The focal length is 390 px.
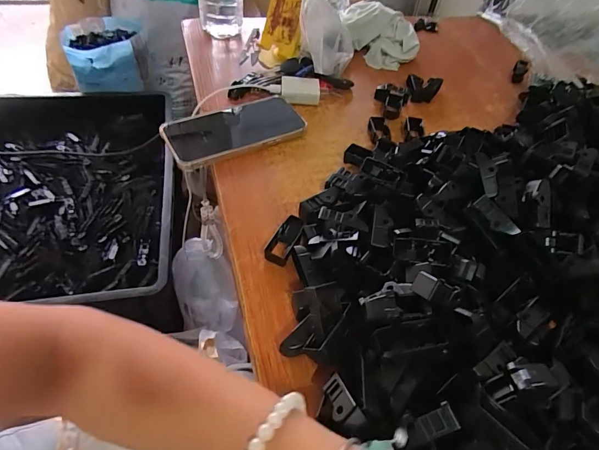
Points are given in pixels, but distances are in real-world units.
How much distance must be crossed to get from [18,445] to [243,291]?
24.6 centimetres

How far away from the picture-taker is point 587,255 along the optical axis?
353 mm

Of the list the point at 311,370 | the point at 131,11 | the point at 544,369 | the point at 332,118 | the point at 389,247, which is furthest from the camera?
the point at 131,11

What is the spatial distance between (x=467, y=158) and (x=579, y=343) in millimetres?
193

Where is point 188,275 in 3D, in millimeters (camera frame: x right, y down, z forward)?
(-244, 111, 879)

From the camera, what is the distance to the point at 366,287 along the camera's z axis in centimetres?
33.7

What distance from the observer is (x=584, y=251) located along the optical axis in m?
0.35

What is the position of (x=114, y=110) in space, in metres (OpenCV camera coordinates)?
(-0.466, -0.290, 1.017)

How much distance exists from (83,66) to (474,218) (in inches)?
37.75

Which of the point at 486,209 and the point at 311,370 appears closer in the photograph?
the point at 311,370

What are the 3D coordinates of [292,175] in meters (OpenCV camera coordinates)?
(-0.008, -0.058, 0.460)

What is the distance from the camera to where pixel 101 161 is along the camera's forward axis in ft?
2.99

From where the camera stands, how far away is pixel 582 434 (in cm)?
27.0

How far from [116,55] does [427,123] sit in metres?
0.80

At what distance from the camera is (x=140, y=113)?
101.4cm

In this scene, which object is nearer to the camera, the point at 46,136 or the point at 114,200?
the point at 114,200

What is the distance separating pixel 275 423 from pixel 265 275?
183 mm

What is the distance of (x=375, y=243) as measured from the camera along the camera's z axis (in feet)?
1.16

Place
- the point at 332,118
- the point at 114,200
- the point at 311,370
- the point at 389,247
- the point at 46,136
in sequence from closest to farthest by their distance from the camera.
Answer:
the point at 311,370 < the point at 389,247 < the point at 332,118 < the point at 114,200 < the point at 46,136

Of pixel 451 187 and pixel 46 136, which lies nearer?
pixel 451 187

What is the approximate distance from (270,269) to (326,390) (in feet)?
0.42

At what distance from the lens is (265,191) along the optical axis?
43.9cm

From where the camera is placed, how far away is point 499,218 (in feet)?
1.21
